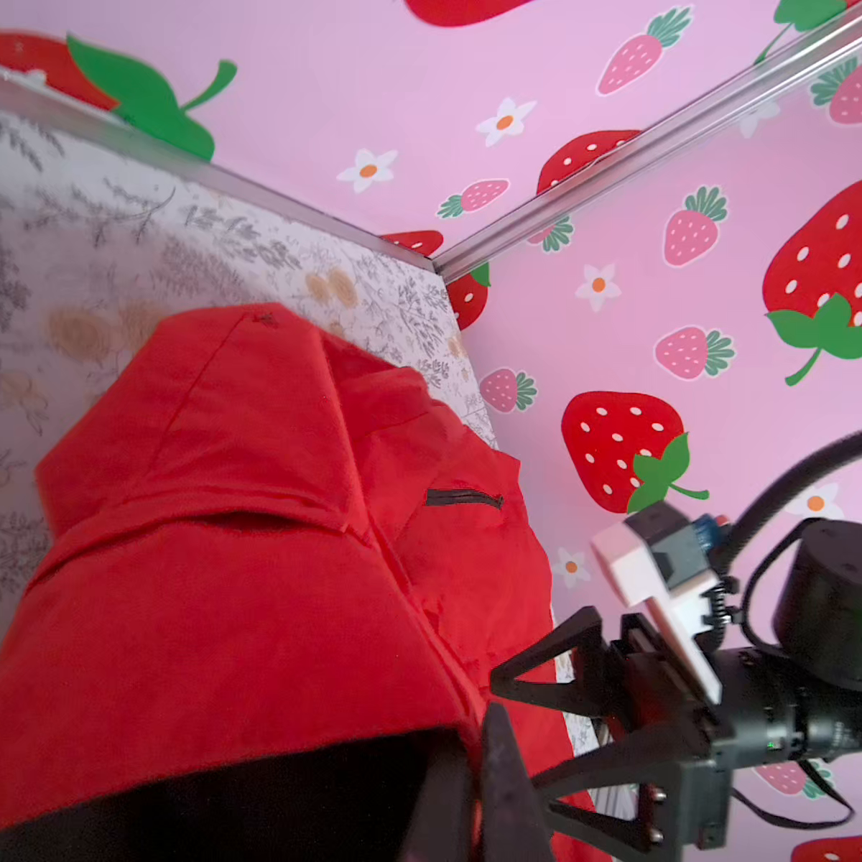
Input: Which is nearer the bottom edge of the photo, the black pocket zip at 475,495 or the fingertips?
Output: the fingertips
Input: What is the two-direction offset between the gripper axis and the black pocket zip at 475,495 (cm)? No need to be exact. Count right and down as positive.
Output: (-1, 16)
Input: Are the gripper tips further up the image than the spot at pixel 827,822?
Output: yes
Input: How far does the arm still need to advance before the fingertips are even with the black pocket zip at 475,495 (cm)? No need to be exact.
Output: 32
